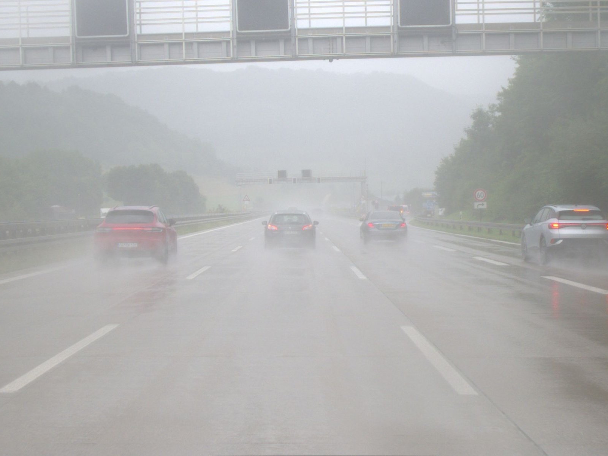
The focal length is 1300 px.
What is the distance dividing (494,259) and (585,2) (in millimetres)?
43060

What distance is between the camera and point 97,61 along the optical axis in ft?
111

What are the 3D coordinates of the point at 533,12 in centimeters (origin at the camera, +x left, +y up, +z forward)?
(-587, 548, 3323)

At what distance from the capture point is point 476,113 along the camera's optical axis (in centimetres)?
3347

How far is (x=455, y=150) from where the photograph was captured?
33.6 meters

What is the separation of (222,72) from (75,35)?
3887 millimetres

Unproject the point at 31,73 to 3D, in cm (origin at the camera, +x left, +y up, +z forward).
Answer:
(697, 394, 3342)

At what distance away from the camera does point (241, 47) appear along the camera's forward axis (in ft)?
110

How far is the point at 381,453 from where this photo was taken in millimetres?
8245

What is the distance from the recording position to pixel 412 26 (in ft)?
110

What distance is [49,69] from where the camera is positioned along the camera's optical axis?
33766 mm

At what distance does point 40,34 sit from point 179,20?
11.8 feet

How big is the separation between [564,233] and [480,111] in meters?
3.76

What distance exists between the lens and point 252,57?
3370cm

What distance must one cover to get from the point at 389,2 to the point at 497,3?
2.76 m

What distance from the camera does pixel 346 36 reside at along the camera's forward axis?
111 ft

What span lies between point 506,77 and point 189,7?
27.5ft

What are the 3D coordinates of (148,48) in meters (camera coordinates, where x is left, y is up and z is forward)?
(4.03, 4.61, 33.73)
